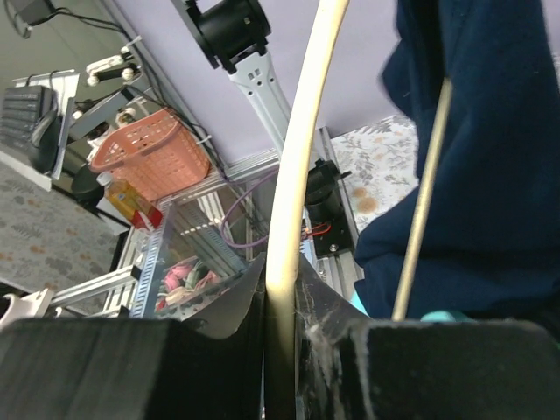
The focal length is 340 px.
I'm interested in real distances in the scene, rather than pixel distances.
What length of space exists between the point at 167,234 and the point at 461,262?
0.757 meters

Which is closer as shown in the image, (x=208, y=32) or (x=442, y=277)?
(x=442, y=277)

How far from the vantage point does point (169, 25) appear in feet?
2.267

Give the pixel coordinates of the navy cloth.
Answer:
(490, 175)

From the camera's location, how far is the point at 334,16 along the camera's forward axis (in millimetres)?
119

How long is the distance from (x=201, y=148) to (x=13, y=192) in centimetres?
178.2

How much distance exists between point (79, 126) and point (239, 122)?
0.358 meters

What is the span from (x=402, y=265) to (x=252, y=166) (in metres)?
0.650

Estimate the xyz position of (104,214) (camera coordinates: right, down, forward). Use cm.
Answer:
(-108.3, 0.5, 206.4)

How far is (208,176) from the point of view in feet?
3.175

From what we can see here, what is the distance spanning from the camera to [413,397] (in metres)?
0.029

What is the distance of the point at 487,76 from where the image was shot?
0.154 meters

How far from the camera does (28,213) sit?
6.635 feet

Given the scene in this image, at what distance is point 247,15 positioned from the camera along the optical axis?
411 millimetres

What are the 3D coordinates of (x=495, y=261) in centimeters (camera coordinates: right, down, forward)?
(17.1, 3.8, 27.2)

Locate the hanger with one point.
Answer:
[302, 167]

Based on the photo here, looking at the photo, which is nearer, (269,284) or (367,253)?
(269,284)

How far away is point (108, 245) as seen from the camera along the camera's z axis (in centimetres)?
244.4

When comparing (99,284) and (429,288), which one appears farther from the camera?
(99,284)
